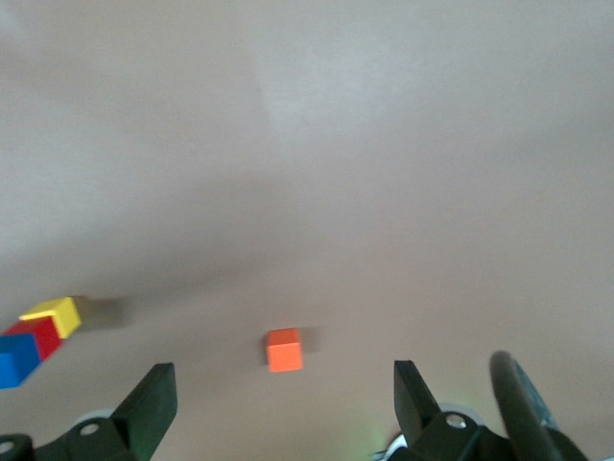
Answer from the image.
Q: With respect to the orange-red cube at pixel (284, 354), is the red block at pixel (41, 328) on the right or the left as seen in the photo? Answer in JSON.
A: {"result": "left"}
Q: Is the orange-red cube at pixel (284, 354) thinner than 0.072 m in width? Answer in JSON.
A: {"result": true}
Q: To reach the yellow block at pixel (60, 309), does the orange-red cube at pixel (284, 354) need to go left or right, judging by the image? Answer in JSON.
A: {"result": "left"}
Q: Across the image, toward the blue block at pixel (20, 360), which way does the orange-red cube at pixel (284, 354) need to go? Left or right? Answer in JSON.
A: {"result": "left"}
